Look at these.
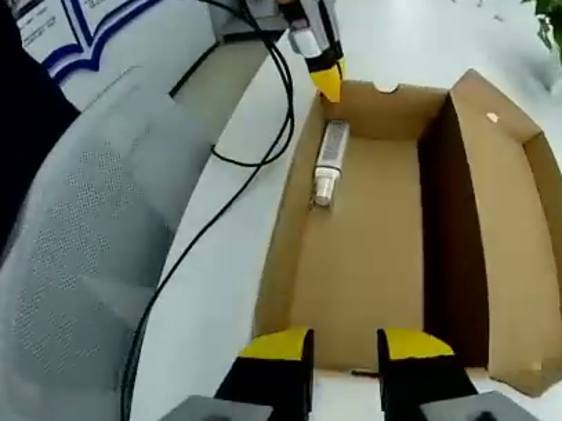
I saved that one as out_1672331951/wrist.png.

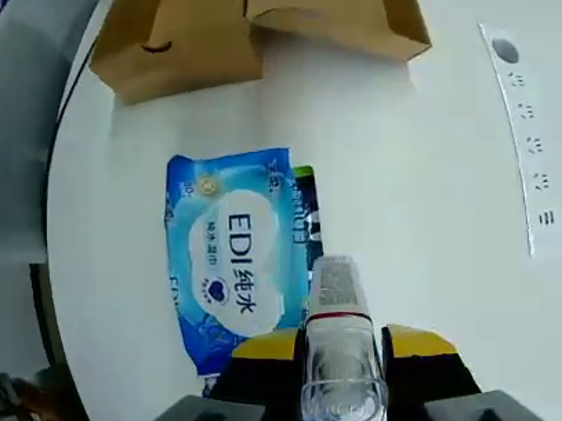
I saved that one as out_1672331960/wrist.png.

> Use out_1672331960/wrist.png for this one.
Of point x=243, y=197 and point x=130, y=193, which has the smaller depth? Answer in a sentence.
Of the two, point x=243, y=197 and point x=130, y=193, the one nearest the camera is point x=243, y=197.
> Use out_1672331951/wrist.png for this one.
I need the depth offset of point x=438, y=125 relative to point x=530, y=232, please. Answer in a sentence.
Along the optical axis, point x=438, y=125 lies beyond point x=530, y=232 by 3.7 inches.
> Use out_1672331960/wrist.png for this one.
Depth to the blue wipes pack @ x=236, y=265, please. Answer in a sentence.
The camera is separated from the blue wipes pack @ x=236, y=265 by 8.4 inches.
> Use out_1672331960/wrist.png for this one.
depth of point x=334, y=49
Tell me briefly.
Point x=334, y=49 sits 10.3 inches from the camera.
